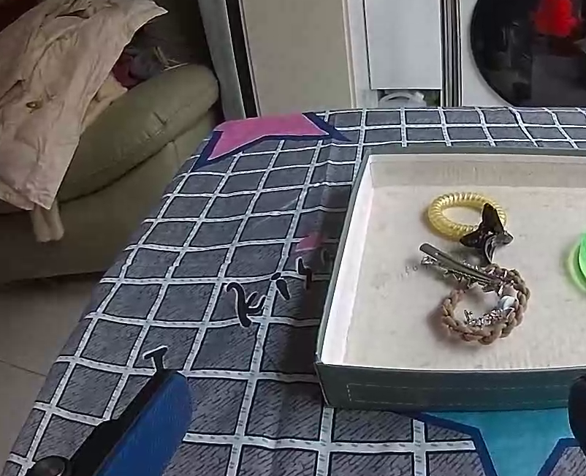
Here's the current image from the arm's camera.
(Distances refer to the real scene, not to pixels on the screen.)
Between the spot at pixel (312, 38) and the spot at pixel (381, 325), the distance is 93.1 centimeters.
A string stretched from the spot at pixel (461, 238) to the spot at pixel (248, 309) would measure 13.9 centimeters.
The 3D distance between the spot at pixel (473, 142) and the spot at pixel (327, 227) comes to 18.7 centimeters.
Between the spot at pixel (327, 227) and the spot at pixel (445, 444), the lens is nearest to the spot at pixel (445, 444).
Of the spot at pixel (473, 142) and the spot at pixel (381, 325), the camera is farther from the spot at pixel (473, 142).
